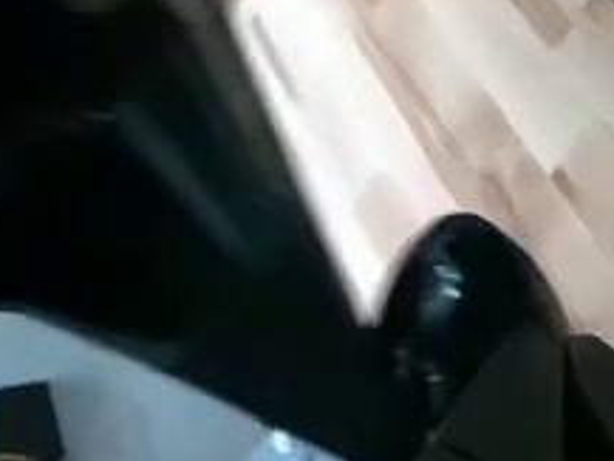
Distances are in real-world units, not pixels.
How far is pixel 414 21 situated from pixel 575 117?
133 millimetres

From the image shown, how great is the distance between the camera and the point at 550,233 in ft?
1.466

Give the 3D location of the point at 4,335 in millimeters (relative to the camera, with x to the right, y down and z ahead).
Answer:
(-1109, 392, 3741)

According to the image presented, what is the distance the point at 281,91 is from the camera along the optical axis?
25.28 inches

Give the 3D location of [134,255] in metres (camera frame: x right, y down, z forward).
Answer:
(-0.022, 0.003, 0.129)

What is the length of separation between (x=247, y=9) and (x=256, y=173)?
56.7 cm

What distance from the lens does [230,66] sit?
125mm

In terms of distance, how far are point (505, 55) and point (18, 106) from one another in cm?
38.3

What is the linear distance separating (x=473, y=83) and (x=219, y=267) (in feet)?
1.248

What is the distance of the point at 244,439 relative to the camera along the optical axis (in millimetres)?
2367

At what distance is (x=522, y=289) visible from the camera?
10.3 centimetres

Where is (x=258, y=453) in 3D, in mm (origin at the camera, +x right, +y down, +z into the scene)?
(-18, 91, 386)

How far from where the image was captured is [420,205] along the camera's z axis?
1.735ft

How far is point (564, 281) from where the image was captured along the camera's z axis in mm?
441

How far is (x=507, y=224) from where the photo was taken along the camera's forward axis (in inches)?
18.56

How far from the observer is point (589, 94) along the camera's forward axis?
0.422 meters

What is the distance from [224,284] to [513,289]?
4.4cm
